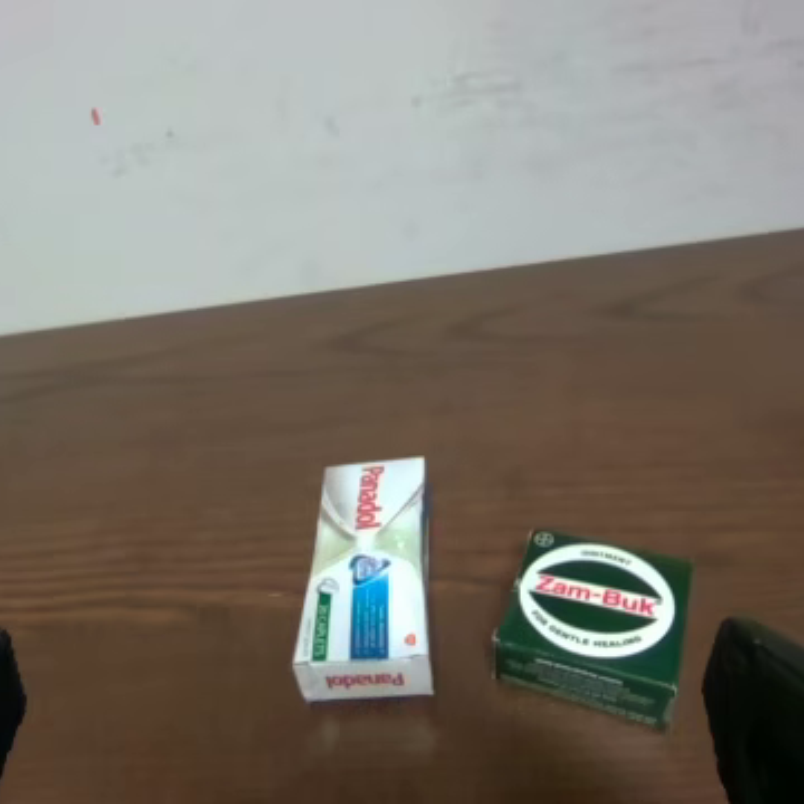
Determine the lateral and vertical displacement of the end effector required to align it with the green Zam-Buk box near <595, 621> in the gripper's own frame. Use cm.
9.2 centimetres right, 11.5 centimetres down

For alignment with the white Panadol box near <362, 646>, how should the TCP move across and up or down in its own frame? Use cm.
0.8 centimetres right, 12.6 centimetres down

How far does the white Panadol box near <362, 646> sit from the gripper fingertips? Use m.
0.182 metres

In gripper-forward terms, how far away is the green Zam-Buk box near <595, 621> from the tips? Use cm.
13.1 centimetres

